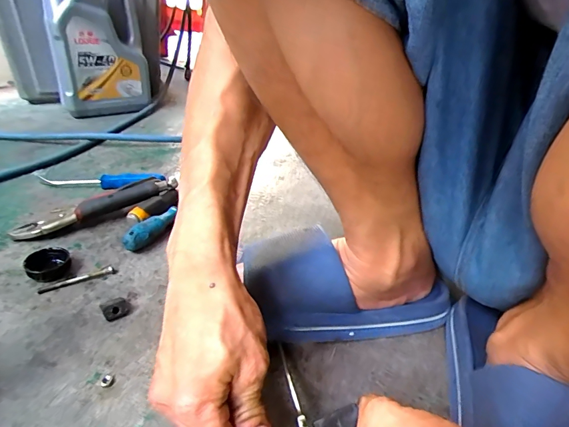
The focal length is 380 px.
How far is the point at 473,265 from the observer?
293mm

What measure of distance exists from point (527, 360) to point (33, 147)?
829 millimetres

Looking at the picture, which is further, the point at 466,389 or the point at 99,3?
the point at 99,3

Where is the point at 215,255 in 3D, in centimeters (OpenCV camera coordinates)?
(-4.5, 2.7, 24.5)

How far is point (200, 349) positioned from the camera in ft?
0.734

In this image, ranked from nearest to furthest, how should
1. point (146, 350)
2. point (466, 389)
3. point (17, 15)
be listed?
point (466, 389)
point (146, 350)
point (17, 15)

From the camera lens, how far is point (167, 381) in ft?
0.742

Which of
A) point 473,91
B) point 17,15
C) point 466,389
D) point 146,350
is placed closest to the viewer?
point 473,91

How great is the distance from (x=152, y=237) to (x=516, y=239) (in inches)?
15.86

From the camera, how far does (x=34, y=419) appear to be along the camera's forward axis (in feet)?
0.955

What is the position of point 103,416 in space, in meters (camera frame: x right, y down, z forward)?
(-0.142, 0.160, 0.298)

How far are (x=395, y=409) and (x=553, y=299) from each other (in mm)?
120

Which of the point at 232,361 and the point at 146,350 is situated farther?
the point at 146,350

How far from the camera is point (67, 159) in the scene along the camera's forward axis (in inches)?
27.63

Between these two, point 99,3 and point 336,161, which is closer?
point 336,161

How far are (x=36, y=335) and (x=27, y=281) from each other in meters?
0.086

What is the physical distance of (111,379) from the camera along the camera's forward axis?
1.060ft

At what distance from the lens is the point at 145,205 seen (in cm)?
52.3

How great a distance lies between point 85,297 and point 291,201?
13.14 inches

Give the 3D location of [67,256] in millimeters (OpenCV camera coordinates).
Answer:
(-256, 51, 445)

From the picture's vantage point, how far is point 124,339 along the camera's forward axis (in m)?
0.363

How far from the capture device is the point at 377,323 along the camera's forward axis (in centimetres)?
37.7

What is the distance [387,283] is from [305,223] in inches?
9.48
